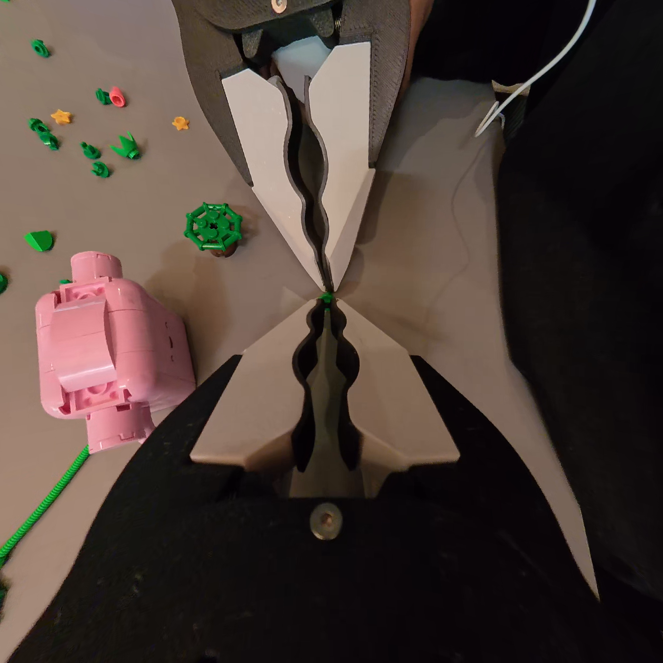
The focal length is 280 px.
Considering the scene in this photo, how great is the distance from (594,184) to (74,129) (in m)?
0.298

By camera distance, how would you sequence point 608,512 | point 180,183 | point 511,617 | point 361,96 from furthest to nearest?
point 180,183 > point 608,512 > point 361,96 > point 511,617

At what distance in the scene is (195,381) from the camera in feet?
0.466

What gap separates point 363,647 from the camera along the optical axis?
0.123 ft

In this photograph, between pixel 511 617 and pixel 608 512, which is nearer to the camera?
pixel 511 617

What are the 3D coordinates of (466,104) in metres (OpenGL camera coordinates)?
(0.108, 0.182, -0.224)

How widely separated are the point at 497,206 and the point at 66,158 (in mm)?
279

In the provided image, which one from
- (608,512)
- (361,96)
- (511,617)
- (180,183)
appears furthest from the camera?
(180,183)

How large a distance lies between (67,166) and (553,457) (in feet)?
1.070

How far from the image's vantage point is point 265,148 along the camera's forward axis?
0.407 ft

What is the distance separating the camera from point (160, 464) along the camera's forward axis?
0.206 ft

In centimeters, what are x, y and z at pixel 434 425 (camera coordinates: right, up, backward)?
(2.7, -2.4, -7.2)

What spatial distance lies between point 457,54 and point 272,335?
257mm

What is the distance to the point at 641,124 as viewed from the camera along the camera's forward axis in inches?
4.80

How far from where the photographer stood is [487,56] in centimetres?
20.9

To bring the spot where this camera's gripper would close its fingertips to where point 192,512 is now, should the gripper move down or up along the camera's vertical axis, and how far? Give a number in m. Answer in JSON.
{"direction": "down", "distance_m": 0.050}

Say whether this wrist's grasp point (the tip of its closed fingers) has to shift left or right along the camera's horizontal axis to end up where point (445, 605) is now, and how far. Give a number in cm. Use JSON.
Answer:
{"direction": "right", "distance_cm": 1.7}

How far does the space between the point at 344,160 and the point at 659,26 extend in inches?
5.48

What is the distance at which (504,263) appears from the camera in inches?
7.19

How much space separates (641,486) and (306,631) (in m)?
0.174

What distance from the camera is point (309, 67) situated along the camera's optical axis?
12.4 cm

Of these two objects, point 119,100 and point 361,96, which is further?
point 119,100

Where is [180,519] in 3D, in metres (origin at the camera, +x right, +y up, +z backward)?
(-0.029, -0.036, -0.054)

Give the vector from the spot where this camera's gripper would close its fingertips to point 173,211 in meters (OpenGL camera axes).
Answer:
(-0.094, 0.057, -0.013)

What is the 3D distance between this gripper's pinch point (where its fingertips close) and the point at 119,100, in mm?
192

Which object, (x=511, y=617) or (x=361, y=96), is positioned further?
(x=361, y=96)

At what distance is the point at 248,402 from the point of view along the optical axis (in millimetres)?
79
